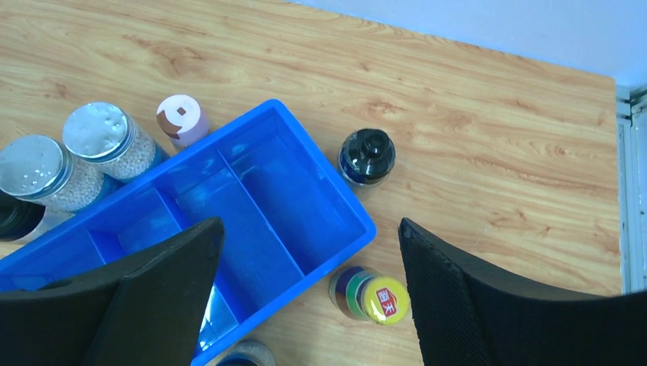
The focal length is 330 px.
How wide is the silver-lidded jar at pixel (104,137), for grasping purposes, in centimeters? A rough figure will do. about 5 cm
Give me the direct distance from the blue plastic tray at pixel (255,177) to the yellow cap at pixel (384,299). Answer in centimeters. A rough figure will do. about 27 cm
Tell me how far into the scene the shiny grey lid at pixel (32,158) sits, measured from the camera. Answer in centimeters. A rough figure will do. about 28 cm
